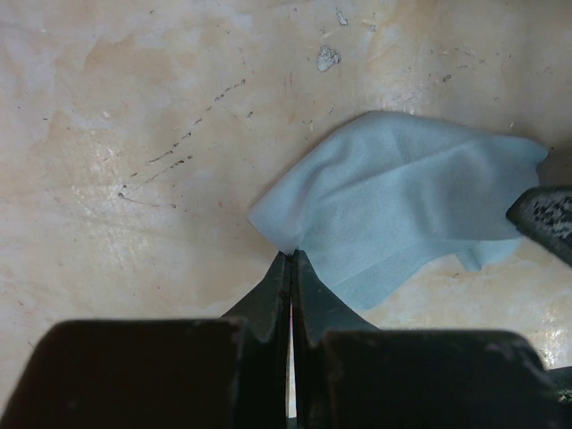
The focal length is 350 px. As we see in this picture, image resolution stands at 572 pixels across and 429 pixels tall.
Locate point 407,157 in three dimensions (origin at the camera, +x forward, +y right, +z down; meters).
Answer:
(0.140, 0.047, -0.023)

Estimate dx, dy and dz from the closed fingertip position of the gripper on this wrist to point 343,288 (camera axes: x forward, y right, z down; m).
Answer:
(0.007, 0.023, 0.014)

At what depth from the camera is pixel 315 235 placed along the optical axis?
0.481 feet

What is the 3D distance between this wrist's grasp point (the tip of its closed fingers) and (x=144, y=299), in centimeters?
6.8

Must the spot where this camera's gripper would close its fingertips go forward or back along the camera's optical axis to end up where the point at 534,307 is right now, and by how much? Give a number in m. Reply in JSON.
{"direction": "forward", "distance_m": 0.020}

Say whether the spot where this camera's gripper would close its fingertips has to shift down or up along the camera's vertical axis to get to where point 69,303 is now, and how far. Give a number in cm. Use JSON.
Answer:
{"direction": "down", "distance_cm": 2.0}

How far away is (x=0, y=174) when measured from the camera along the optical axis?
0.444ft

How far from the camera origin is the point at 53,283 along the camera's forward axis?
0.149m

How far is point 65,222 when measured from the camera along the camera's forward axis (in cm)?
14.2

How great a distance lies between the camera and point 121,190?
14.0cm

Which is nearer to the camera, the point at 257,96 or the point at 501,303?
the point at 257,96

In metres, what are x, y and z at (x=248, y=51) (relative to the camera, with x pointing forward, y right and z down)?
(0.129, -0.015, -0.061)

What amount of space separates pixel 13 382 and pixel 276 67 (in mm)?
184

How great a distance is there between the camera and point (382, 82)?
136mm

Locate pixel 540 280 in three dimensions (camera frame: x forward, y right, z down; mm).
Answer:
(165, 119, 31)

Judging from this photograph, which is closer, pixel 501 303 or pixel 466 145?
pixel 466 145

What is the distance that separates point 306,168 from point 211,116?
0.042m

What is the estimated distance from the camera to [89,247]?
146mm

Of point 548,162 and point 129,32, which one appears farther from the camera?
point 548,162

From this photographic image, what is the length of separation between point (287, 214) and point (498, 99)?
97 millimetres

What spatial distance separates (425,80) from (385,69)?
0.056 ft

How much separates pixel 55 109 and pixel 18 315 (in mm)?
92

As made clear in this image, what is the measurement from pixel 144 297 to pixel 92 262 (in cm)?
2.6

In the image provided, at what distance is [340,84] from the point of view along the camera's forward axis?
135 millimetres

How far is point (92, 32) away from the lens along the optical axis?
0.124 m
